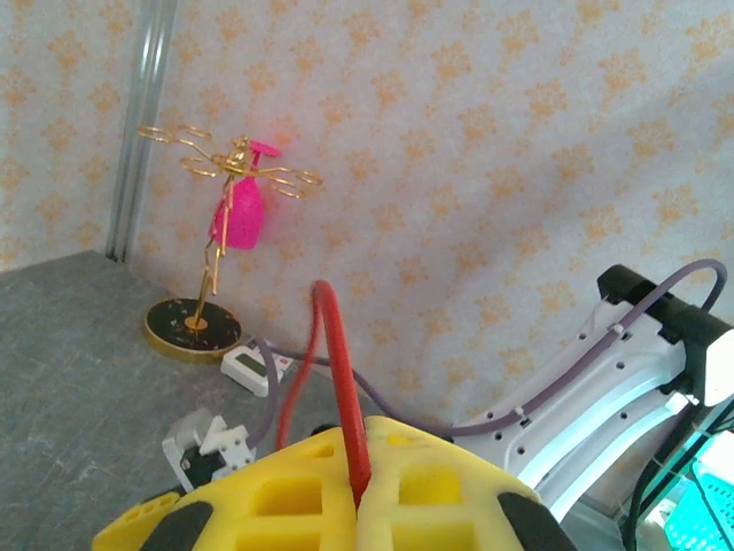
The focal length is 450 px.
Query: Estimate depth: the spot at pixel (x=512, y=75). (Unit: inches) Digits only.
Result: 24.2
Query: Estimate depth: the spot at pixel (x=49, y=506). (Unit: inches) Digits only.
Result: 16.9
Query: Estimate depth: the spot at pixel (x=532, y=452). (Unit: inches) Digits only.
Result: 12.6
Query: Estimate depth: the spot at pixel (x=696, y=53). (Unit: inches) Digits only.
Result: 21.5
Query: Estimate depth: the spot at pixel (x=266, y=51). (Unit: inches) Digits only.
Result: 28.1
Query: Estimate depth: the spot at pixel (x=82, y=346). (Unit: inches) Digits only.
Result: 24.7
